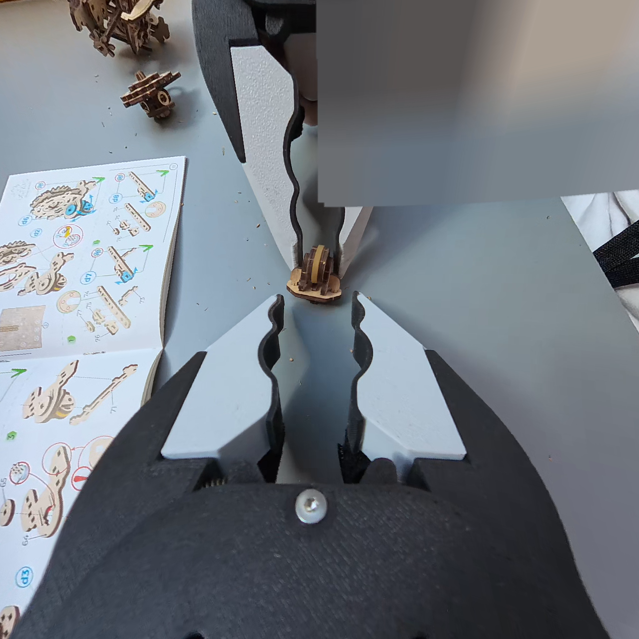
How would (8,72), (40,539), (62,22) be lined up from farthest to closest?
(62,22), (8,72), (40,539)

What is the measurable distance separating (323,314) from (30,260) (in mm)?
201

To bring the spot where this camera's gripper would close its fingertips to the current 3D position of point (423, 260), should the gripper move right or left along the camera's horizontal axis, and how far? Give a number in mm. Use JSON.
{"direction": "right", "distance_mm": 66}

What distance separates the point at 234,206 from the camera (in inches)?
7.54

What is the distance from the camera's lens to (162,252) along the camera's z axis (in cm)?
17.5

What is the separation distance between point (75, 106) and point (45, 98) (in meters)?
0.034

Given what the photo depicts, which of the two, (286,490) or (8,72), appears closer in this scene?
(286,490)

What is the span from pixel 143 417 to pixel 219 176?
0.189 metres

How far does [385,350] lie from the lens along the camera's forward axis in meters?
0.093

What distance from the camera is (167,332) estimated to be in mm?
163

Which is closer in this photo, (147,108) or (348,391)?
(348,391)

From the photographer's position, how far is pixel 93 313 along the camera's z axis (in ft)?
0.533

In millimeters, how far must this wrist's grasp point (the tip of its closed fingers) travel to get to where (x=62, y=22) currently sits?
426

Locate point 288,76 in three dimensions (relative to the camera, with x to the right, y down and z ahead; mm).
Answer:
(-13, -101, 112)

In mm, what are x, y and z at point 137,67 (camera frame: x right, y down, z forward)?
(-171, -237, 252)

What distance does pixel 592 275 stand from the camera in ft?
0.522

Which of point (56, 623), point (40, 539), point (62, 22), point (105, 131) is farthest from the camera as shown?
point (62, 22)

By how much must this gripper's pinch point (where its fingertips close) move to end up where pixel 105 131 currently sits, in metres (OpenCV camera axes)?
(-0.180, -0.144, 0.073)

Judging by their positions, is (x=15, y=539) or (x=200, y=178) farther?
(x=200, y=178)

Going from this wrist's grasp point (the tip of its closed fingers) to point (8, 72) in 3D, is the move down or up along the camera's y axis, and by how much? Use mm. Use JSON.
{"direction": "up", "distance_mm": 226}

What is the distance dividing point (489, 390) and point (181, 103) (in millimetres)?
319

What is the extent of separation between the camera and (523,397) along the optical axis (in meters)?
0.140

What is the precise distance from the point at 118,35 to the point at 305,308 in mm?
322

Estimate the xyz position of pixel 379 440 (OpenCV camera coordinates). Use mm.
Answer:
(15, 30, 67)

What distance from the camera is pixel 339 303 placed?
16.3cm

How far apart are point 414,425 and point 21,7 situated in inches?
22.32

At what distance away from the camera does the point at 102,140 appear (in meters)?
0.222
